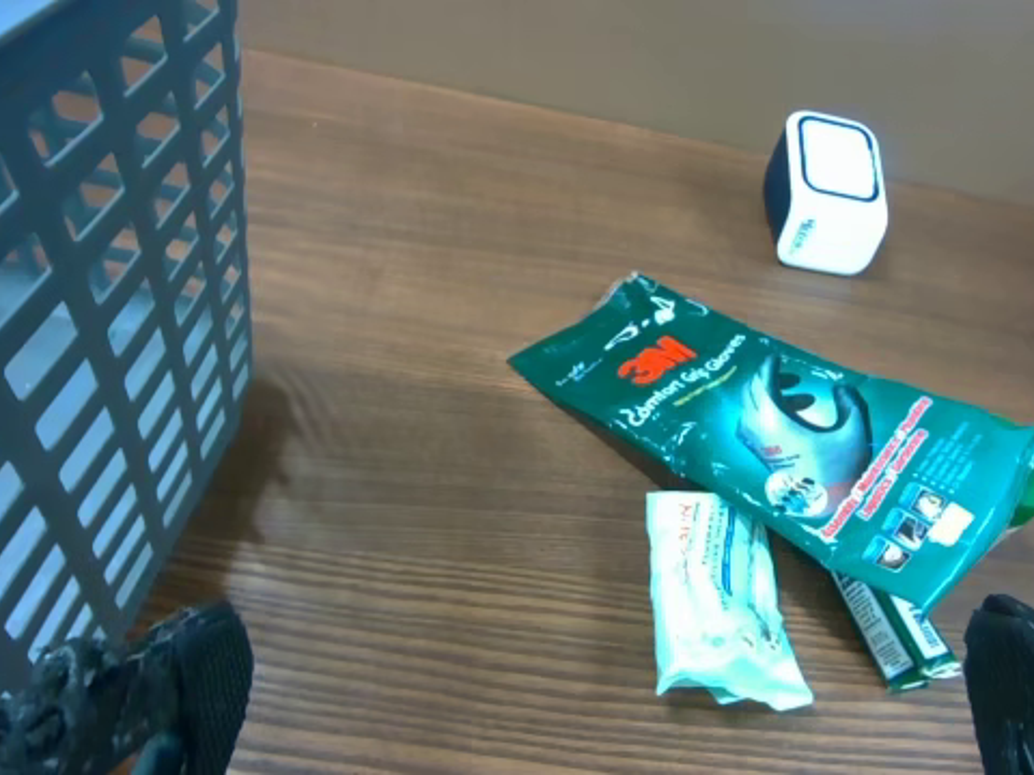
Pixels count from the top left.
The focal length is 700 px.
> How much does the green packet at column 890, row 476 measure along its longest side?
29.8 cm
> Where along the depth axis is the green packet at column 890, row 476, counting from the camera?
36.4 cm
